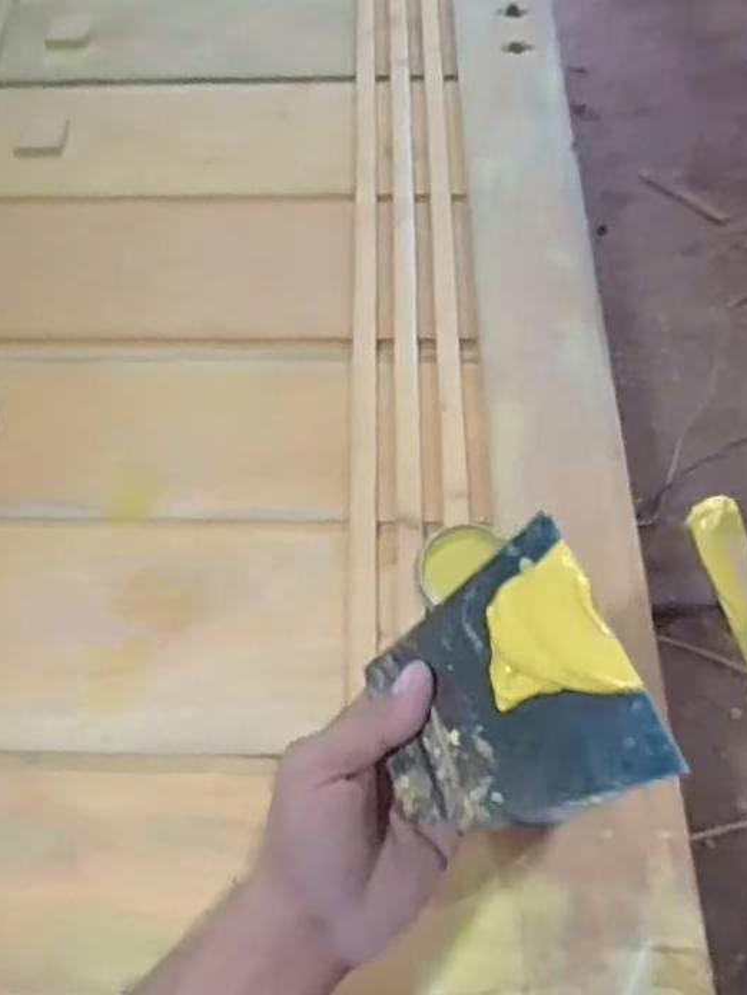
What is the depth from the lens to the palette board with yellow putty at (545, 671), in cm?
34.7
